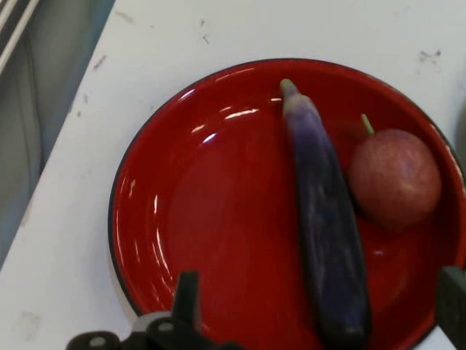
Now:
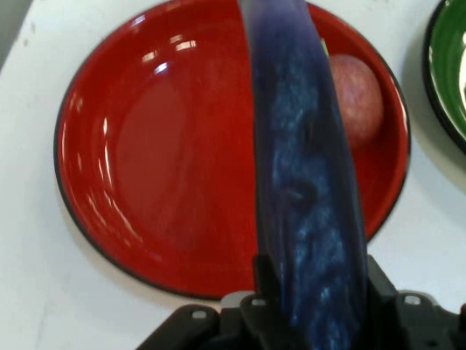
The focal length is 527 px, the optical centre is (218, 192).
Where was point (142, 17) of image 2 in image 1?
[192, 89]
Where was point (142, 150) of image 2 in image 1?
[194, 221]
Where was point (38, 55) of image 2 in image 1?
[90, 127]
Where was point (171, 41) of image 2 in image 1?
[220, 111]
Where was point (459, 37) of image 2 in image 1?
out of view
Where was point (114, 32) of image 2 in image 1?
[165, 107]
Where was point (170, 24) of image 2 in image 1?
[219, 94]
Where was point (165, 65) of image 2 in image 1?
[214, 135]
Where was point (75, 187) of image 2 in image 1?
[129, 263]
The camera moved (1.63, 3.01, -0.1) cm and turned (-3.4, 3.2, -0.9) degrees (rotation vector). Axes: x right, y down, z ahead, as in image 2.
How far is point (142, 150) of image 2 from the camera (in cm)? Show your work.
Same point in image 1: (194, 221)
Lens distortion: small
With the camera's turn undone = (194, 221) rotated by (3.4, -3.2, 0.9) degrees = (164, 189)
Disparity in y = 189 − 150 = 39 px
Pixels from centre = 189 − 192 = -3 px
Depth = (focal length × move down − pixels from centre × move ahead) ÷ disparity = (527 × 3.01 − (-3) × (-0.1)) ÷ 39 = (1586.27 − 0.3) ÷ 39 = 1585.97 ÷ 39 = 40.7 cm
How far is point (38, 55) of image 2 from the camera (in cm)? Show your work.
Same point in image 1: (90, 127)
Lens distortion: small
With the camera's turn undone = (90, 127) rotated by (3.4, -3.2, 0.9) degrees = (58, 91)
Disparity in y = 91 − 55 = 36 px
Pixels from centre = 91 − 192 = -101 px
Depth = (focal length × move down − pixels from centre × move ahead) ÷ disparity = (527 × 3.01 − (-101) × (-0.1)) ÷ 36 = (1586.27 − 10.1) ÷ 36 = 1576.17 ÷ 36 = 43.8 cm
